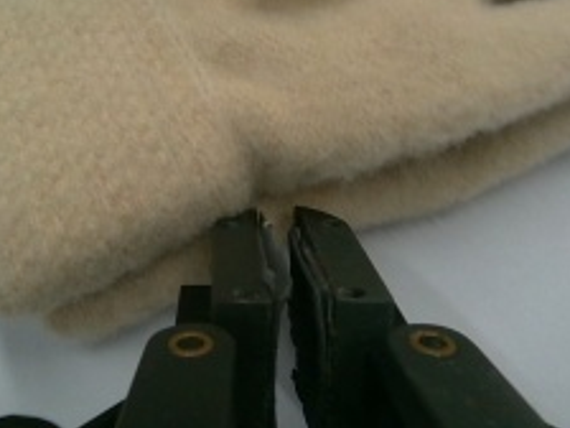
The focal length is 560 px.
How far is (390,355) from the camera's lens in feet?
0.232

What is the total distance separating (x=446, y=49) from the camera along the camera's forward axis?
118 mm

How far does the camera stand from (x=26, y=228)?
83mm

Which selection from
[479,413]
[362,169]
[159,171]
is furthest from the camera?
[362,169]

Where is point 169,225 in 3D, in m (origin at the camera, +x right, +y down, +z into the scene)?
(-0.020, 0.002, 0.091)

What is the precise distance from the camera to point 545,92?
119 mm

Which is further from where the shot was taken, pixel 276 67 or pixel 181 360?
pixel 276 67

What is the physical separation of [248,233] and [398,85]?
0.042 metres

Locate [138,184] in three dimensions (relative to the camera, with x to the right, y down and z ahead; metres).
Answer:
(-0.024, -0.005, 0.089)

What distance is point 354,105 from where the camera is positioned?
104 millimetres

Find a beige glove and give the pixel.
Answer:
[199, 82]

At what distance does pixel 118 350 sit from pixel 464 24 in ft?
0.325

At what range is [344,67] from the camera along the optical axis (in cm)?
11.0

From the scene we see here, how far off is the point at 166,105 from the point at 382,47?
0.049 metres

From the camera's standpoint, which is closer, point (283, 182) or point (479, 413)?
point (479, 413)

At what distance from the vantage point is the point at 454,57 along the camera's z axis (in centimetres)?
11.6

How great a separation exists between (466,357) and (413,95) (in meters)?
0.055

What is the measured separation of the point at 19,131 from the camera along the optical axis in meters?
0.086
